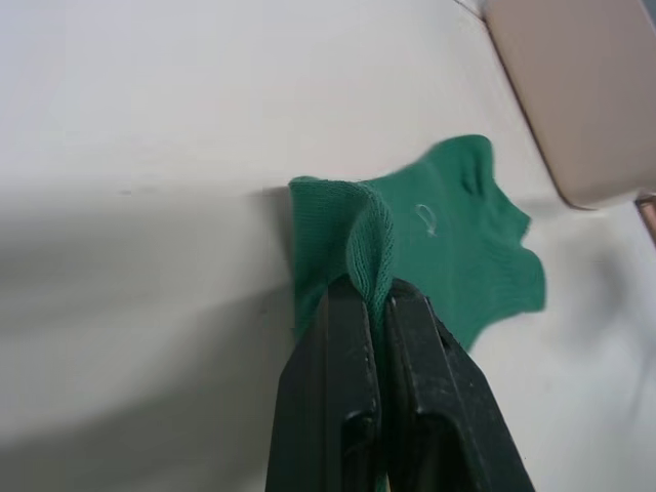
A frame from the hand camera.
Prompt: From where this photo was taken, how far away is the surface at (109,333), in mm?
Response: 92 mm

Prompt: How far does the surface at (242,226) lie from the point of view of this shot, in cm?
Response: 12.4 cm

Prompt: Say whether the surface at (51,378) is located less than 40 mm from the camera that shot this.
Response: no

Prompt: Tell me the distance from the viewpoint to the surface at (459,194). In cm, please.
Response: 21.8 cm

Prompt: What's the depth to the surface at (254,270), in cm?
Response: 12.0 cm

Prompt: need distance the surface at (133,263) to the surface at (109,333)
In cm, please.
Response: 1.8 cm

